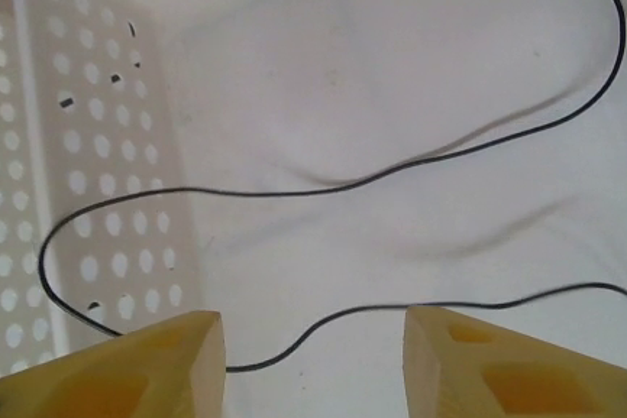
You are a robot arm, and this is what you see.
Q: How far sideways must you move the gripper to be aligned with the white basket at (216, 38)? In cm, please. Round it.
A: left by 4
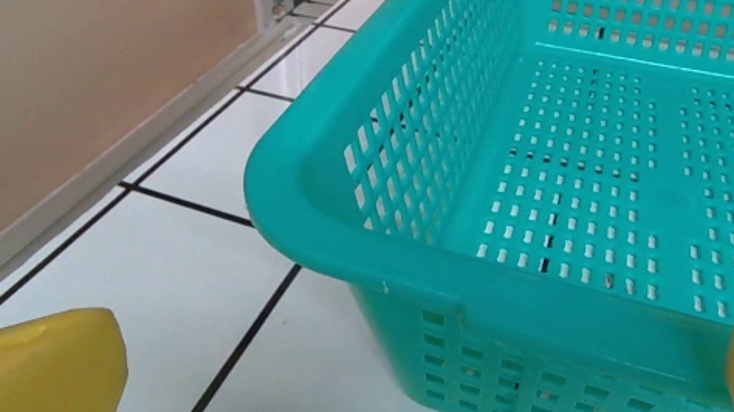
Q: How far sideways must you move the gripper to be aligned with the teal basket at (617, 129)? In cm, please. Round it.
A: right by 11
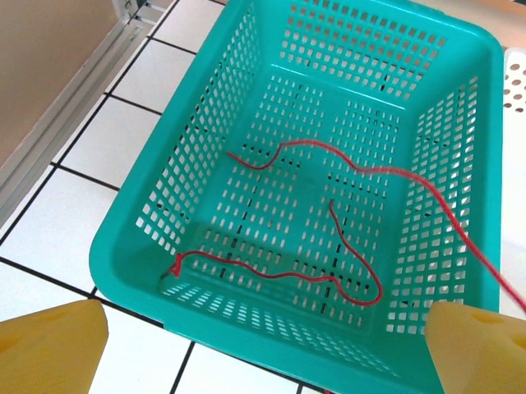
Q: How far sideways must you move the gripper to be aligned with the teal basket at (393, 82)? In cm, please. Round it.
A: right by 15
